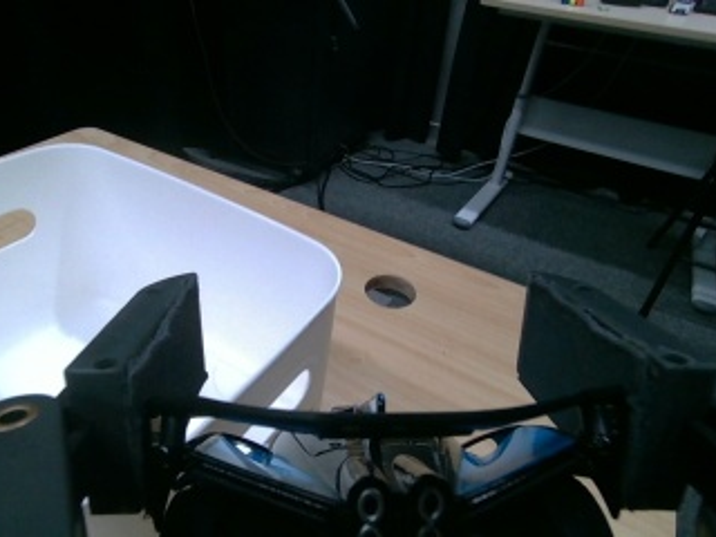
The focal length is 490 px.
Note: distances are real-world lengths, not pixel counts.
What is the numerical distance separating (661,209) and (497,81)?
32.35 inches

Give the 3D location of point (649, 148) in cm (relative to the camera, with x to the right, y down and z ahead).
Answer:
(98.8, -40.8, 172.7)

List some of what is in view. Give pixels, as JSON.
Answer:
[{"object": "blue-and-black gadget", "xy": [372, 455]}]

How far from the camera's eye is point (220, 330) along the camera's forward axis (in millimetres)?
373

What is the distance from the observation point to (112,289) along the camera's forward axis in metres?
0.398

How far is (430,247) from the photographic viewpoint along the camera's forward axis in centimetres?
172.1

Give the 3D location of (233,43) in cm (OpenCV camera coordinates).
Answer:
(-43.3, -78.4, 165.8)

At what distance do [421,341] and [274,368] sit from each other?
247 millimetres

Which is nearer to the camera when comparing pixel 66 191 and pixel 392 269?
pixel 66 191

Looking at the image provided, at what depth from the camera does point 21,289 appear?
34.9cm

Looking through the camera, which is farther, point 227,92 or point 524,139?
point 524,139

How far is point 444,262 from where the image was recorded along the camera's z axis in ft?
1.725

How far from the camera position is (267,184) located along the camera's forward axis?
1918 mm

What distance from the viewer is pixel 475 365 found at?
417 mm

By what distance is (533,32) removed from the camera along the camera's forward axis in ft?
6.284

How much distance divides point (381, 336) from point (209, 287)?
15.8 centimetres

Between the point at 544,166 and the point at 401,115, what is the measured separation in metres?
0.686

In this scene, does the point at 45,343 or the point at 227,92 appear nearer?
the point at 45,343
